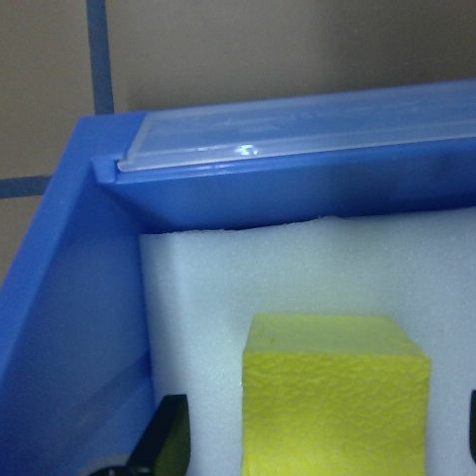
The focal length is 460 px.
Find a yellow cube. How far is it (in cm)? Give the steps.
Location: (334, 396)
Opposite edges: (243, 394), (428, 396)
Apparent size = √((428 − 243)² + (396 − 394)²) = 185 px
True size ≈ 5.8 cm
Depth = focal length × true size / apparent size = 460 × 5.8 / 185 = 14.4 cm
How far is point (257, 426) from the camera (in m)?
0.144
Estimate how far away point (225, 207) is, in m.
0.194
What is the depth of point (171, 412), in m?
0.128
